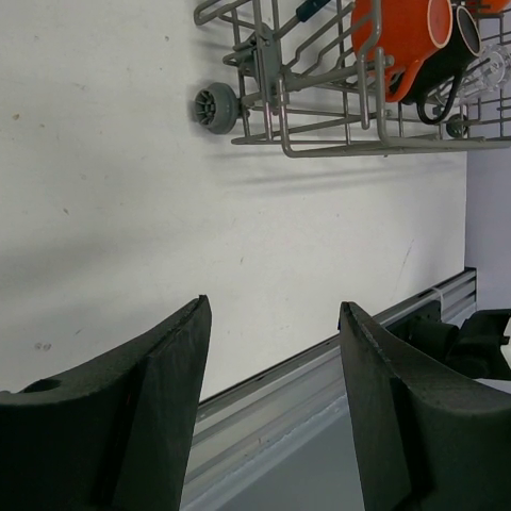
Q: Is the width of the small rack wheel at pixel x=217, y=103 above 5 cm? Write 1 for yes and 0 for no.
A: 0
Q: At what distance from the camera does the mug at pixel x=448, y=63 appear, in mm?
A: ~389 mm.
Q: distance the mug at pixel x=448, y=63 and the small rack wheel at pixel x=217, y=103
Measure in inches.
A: ~9.3 in.
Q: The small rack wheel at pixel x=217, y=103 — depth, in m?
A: ~0.289 m.
